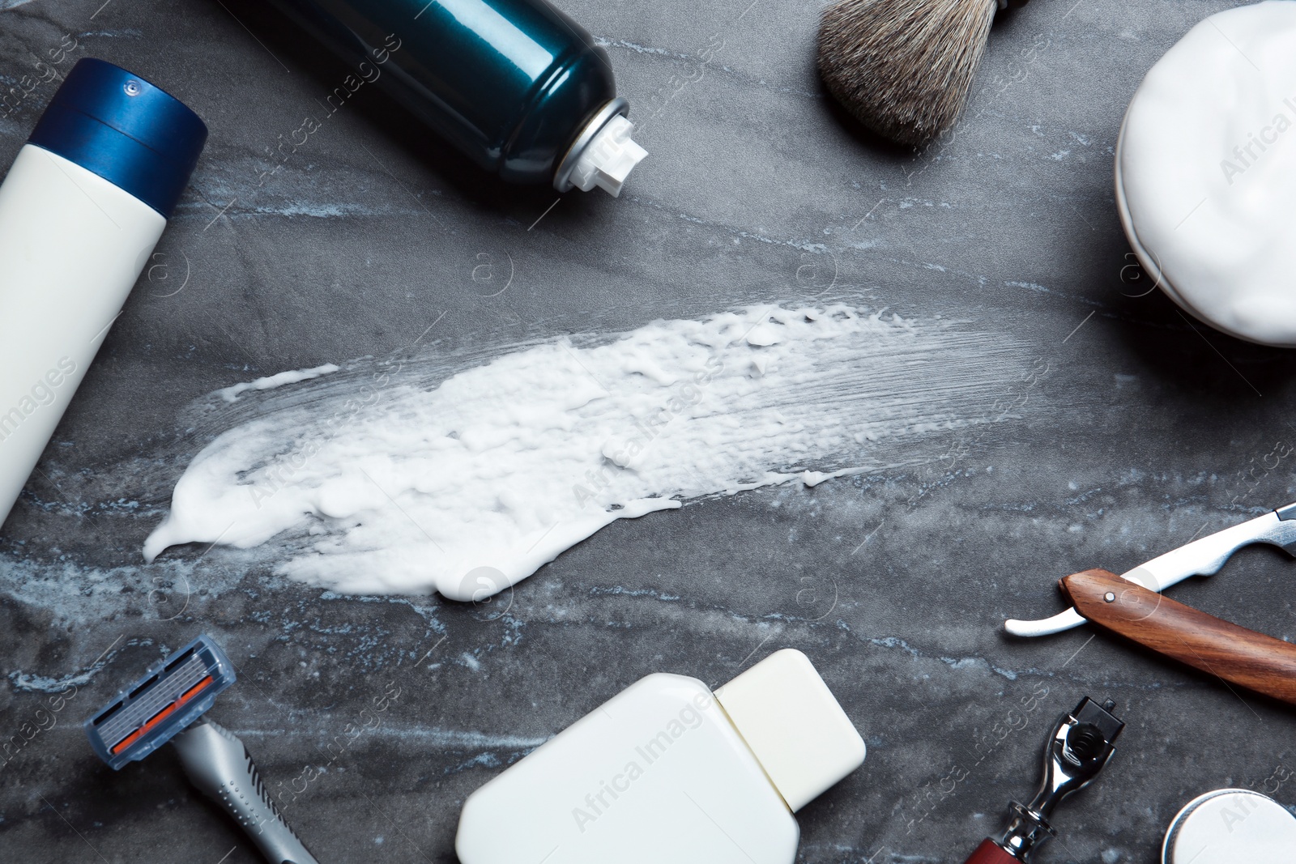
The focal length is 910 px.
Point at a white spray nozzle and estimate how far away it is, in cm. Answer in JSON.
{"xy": [608, 158], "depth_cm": 24.6}
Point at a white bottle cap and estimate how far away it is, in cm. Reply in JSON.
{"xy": [792, 725], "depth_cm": 23.8}
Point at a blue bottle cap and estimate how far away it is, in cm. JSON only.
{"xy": [123, 132], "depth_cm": 23.0}
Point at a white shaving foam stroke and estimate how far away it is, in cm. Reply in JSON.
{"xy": [578, 442], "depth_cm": 26.6}
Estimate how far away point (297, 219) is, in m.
0.263
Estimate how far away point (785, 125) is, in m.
0.274
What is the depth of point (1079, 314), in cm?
27.8
